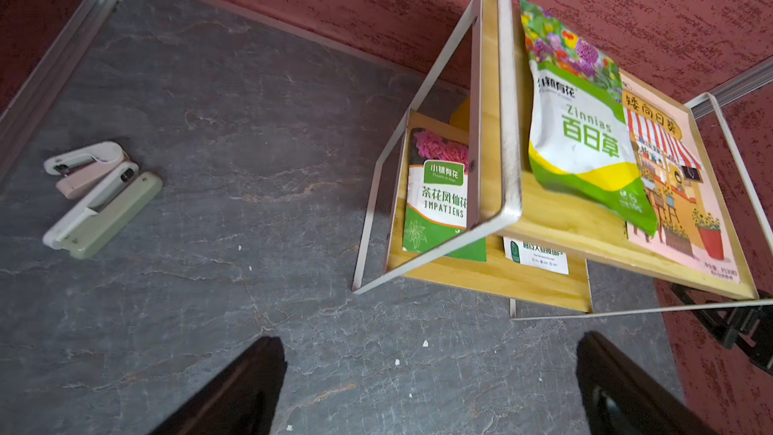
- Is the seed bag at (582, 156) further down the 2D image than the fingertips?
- No.
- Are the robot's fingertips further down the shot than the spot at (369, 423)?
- No.
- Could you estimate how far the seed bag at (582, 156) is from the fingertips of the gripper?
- 0.176 meters.
